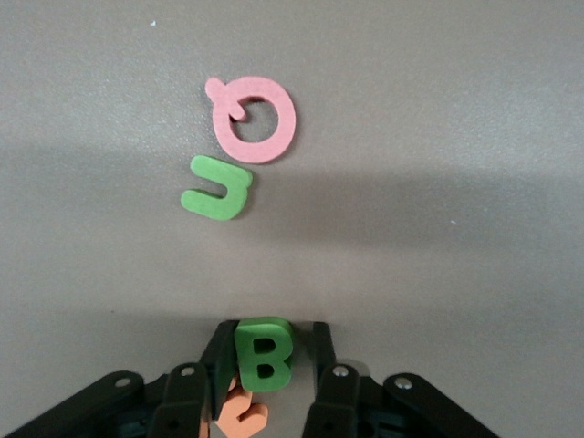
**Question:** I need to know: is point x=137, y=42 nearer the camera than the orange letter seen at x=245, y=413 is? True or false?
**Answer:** True

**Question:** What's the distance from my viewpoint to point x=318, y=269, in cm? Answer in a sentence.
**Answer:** Relative to the camera, point x=318, y=269 sits at a depth of 15.3 cm.

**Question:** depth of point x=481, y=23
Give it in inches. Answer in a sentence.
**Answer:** The distance from the camera to point x=481, y=23 is 5.3 in.

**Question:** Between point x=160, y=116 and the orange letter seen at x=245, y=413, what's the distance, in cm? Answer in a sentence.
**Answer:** The segment joining point x=160, y=116 and the orange letter seen at x=245, y=413 has a length of 13.5 cm.

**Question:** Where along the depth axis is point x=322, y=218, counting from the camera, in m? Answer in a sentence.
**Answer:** Point x=322, y=218 appears at a camera distance of 0.149 m.

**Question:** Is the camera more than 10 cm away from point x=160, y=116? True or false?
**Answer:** True

